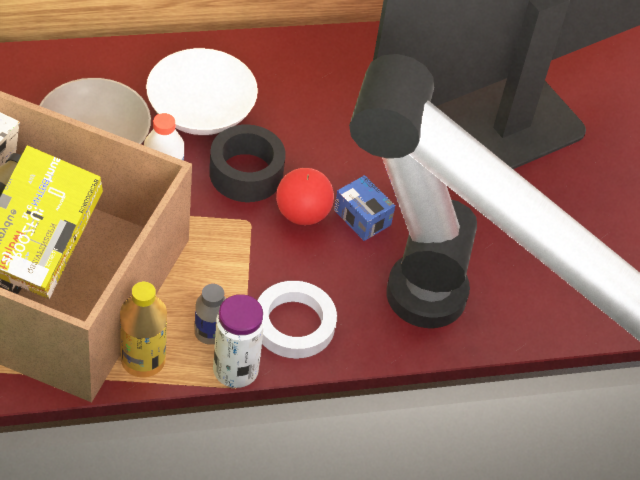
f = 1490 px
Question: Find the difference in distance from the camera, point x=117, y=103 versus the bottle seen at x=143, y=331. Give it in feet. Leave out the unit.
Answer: 1.2

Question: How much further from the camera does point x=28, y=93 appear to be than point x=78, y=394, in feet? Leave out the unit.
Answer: 1.1

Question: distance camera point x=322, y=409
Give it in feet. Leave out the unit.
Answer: 4.8

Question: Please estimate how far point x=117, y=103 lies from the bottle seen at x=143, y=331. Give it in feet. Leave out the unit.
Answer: 1.6

